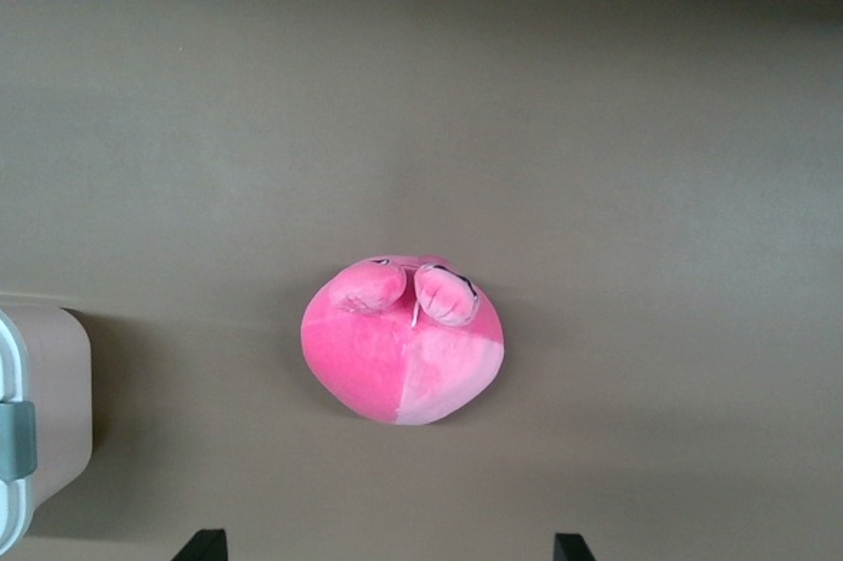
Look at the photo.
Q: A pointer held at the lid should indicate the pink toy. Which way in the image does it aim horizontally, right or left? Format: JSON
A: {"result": "right"}
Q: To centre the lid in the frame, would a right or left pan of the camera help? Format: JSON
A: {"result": "left"}
